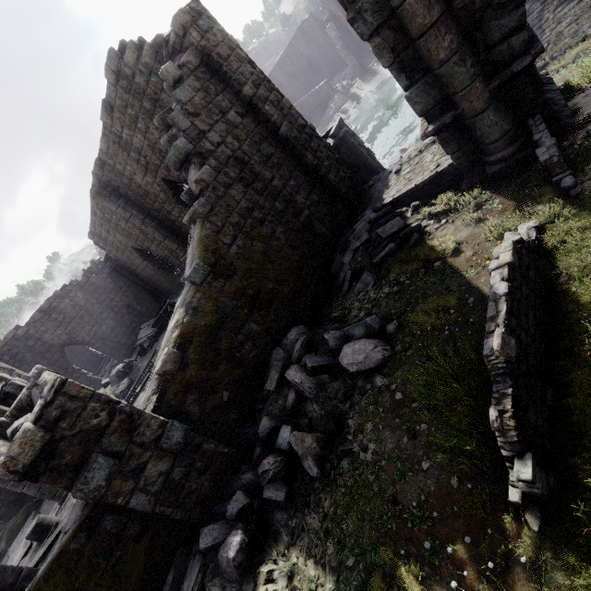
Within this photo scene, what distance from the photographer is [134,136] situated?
37.8 feet

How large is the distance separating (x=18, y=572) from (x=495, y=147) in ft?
44.1

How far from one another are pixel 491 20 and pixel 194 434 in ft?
30.3

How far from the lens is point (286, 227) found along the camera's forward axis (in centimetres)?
871

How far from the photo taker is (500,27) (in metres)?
5.25

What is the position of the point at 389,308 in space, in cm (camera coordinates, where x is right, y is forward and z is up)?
(203, 641, -29)

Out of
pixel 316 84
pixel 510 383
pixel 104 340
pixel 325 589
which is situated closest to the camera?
pixel 510 383

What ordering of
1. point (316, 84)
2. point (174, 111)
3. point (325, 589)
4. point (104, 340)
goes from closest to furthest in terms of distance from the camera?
1. point (325, 589)
2. point (174, 111)
3. point (104, 340)
4. point (316, 84)

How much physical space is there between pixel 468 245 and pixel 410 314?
200cm

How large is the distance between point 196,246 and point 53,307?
65.3ft

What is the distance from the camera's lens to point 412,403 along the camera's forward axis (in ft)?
14.8

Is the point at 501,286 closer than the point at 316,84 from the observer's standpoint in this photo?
Yes

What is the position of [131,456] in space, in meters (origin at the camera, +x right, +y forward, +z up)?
(-2.72, 4.90, -2.67)

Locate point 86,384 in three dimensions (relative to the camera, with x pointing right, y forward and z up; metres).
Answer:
(-14.62, 20.66, -6.23)

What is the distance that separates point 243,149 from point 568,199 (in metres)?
7.37

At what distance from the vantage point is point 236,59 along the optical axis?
8.52 metres

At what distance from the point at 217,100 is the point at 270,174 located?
2.36 m

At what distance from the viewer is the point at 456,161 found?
7.21 meters

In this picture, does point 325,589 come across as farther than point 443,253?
No

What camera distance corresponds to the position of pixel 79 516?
15.4ft

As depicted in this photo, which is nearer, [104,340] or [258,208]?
[258,208]

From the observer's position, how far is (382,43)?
584cm

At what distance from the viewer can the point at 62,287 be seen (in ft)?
70.7
